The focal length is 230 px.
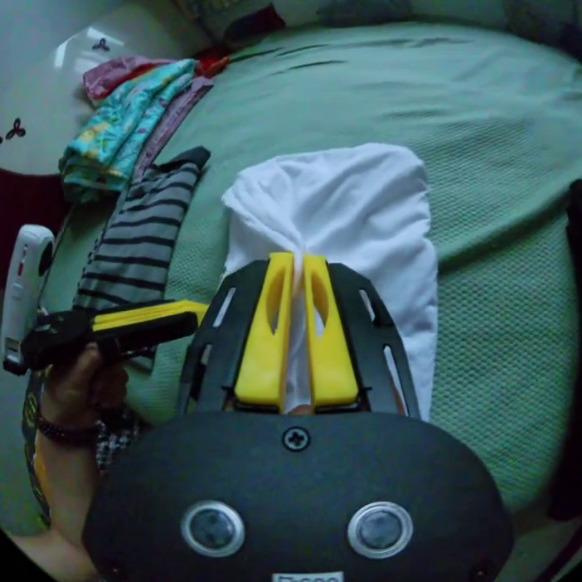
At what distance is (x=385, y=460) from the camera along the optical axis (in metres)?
0.04

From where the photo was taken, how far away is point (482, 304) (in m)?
0.21

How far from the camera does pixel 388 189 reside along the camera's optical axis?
0.25 m

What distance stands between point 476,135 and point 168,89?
0.92m

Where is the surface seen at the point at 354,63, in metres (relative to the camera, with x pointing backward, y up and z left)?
(-0.443, 0.639, -0.173)

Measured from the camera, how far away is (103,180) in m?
0.52

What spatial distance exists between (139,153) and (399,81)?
752 mm

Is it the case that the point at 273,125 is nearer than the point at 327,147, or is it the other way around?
the point at 327,147

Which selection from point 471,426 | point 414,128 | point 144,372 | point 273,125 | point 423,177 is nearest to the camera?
point 471,426

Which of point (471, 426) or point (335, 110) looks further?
point (335, 110)

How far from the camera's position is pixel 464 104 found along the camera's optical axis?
0.28 meters

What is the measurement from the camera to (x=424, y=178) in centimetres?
24.5

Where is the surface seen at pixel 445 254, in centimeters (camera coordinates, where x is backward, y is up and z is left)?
(-23.2, 3.9, -18.0)

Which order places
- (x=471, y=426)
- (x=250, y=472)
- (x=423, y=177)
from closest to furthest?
(x=250, y=472) < (x=471, y=426) < (x=423, y=177)

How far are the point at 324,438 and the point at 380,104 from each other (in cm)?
52.5

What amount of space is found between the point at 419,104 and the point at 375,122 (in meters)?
0.11

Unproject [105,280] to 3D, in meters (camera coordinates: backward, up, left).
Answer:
(-0.397, 0.011, 0.384)

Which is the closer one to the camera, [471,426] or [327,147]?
[471,426]

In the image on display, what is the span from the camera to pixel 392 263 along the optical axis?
9.31 inches

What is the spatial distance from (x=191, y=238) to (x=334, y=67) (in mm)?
616

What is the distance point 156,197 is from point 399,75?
63.2 cm

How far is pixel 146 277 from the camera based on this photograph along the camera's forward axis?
362 mm

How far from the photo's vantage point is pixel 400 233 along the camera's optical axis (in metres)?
0.24
